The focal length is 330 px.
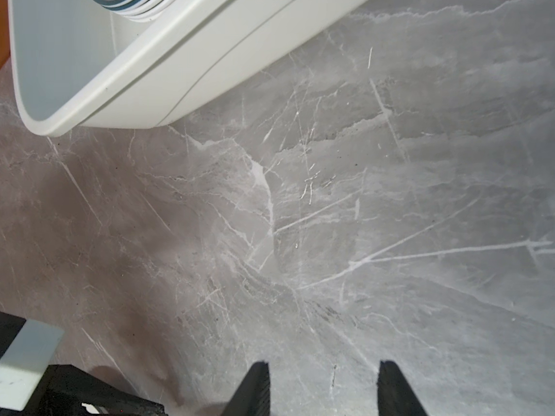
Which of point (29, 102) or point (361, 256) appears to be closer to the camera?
point (361, 256)

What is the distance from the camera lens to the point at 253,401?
0.264 ft

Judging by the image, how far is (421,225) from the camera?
6.46 inches

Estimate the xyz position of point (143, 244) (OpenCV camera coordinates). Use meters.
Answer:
(-0.123, 0.032, 0.332)

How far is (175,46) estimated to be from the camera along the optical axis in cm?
16.5

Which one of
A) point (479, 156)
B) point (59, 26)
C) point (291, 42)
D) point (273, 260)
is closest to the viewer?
point (479, 156)

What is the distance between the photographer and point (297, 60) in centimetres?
21.8

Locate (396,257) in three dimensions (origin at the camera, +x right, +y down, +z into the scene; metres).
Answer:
(0.065, 0.025, 0.173)

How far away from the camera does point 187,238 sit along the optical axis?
0.291m

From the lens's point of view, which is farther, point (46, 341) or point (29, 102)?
point (29, 102)

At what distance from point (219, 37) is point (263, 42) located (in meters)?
0.030

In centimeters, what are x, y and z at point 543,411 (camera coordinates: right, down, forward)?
(11.5, 8.2, 13.0)

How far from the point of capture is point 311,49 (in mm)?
210

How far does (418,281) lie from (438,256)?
0.056 feet

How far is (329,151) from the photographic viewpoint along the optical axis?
0.660ft

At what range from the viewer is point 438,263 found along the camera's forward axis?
15.8 cm

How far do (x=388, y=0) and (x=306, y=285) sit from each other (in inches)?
6.62

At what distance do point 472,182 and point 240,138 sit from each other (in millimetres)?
164

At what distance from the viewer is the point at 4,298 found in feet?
1.894

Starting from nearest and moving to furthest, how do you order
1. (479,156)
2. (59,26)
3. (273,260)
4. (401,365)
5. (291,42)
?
1. (479,156)
2. (401,365)
3. (291,42)
4. (273,260)
5. (59,26)

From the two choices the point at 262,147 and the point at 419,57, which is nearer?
the point at 419,57

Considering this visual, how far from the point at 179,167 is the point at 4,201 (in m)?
0.458
